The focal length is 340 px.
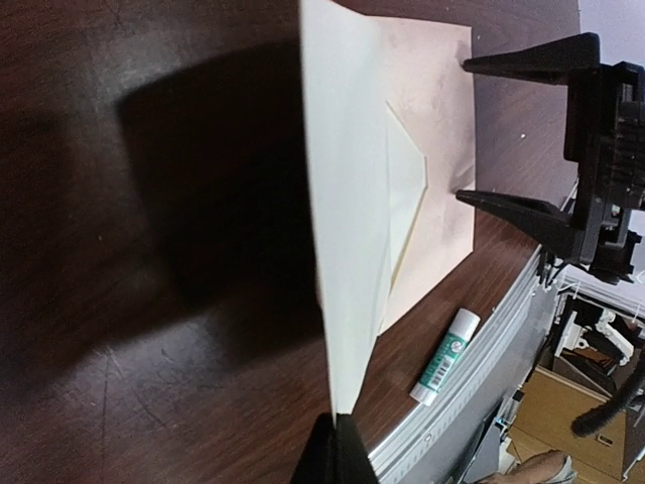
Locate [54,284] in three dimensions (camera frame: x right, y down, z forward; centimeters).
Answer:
(-8.0, 0.9, 7.6)

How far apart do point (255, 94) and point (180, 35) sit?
3.2cm

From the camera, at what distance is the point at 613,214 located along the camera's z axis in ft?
0.459

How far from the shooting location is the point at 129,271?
0.301 ft

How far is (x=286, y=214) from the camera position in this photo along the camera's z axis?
12.5cm

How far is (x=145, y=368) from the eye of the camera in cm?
10.3

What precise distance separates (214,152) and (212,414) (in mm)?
106

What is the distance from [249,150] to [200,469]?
5.69 inches

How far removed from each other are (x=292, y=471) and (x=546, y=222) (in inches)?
8.27

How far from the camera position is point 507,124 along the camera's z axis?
0.776 feet

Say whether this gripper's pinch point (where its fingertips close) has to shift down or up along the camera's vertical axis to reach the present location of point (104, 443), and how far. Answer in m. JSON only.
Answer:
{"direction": "down", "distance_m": 0.021}

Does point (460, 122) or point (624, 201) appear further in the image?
point (460, 122)

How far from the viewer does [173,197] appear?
0.095 meters

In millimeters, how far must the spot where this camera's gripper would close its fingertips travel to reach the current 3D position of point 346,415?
9

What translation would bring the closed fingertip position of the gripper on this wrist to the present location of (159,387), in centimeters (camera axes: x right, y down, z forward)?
(-6.5, -0.3, 1.5)

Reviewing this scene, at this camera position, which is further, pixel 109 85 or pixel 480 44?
pixel 480 44

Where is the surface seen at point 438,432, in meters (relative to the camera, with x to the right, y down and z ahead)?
(0.127, 0.212, 0.350)

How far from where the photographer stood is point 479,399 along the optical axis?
17.19 inches

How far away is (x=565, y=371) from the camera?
96.64 inches

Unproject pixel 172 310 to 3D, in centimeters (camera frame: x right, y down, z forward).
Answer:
(-5.3, 1.9, 10.5)

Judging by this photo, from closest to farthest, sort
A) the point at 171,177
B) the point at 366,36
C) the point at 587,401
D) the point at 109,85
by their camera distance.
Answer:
the point at 109,85, the point at 171,177, the point at 366,36, the point at 587,401

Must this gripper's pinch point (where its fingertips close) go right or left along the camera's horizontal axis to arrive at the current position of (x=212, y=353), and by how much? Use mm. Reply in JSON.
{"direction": "left", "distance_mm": 47}

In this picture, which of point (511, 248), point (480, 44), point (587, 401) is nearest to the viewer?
point (480, 44)

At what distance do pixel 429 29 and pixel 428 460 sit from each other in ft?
1.492

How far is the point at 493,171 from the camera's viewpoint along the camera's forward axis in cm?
23.9

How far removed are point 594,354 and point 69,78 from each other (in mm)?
3773
